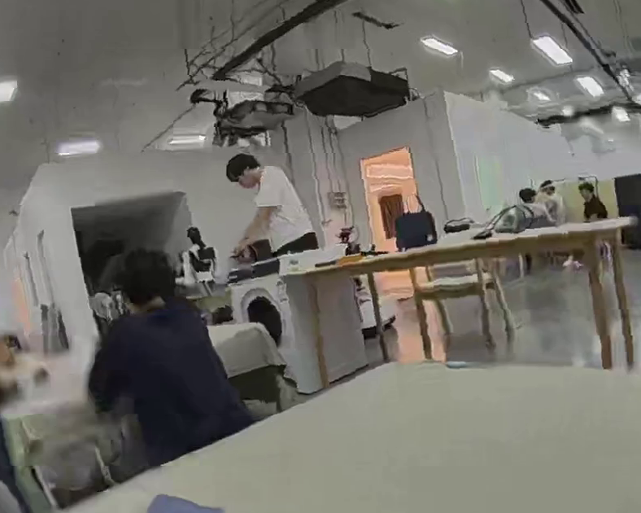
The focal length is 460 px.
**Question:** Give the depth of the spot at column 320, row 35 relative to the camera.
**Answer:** 785 cm.

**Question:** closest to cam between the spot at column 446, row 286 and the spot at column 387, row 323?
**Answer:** The spot at column 446, row 286.

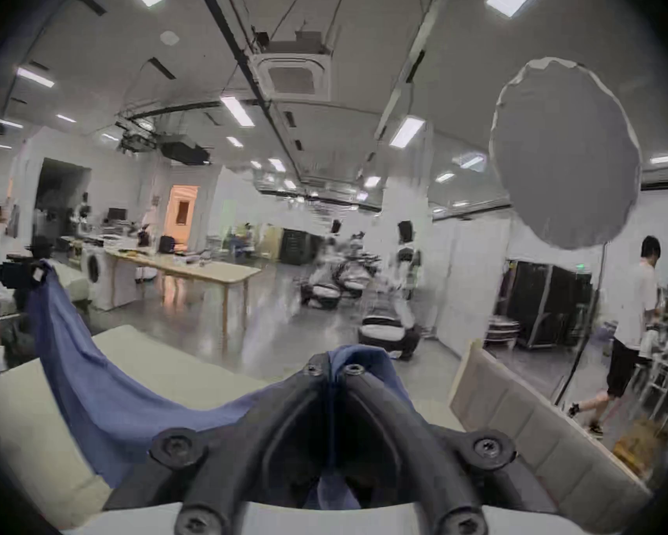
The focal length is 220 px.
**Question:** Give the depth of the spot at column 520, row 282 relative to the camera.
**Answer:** 307 cm.

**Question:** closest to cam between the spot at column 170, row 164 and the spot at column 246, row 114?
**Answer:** The spot at column 246, row 114.

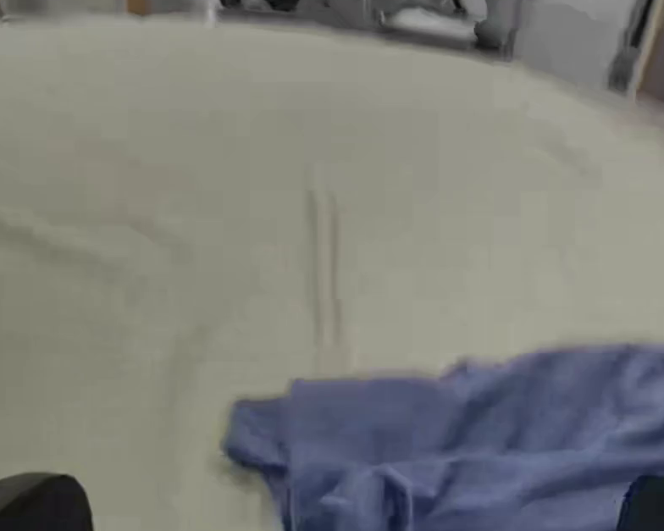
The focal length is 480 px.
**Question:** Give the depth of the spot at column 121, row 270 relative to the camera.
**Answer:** 33 cm.

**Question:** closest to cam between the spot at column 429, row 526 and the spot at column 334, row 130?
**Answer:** The spot at column 429, row 526.

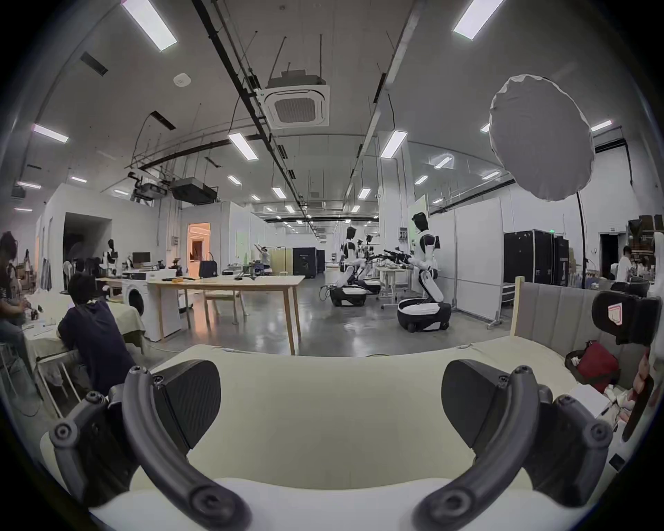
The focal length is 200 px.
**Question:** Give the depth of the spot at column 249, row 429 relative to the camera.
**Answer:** 41 cm.

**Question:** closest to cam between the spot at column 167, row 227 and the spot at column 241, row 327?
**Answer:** The spot at column 241, row 327.

